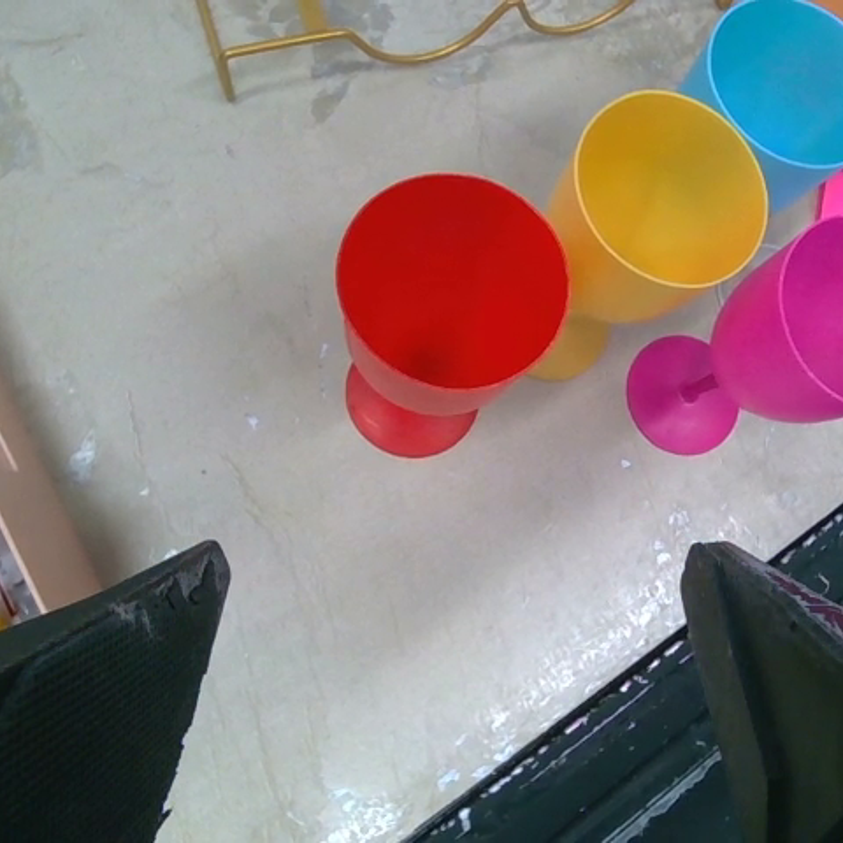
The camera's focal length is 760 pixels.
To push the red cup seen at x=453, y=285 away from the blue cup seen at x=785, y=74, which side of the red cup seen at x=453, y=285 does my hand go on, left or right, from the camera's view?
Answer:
right
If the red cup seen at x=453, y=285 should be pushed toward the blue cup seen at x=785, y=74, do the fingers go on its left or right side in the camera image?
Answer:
left
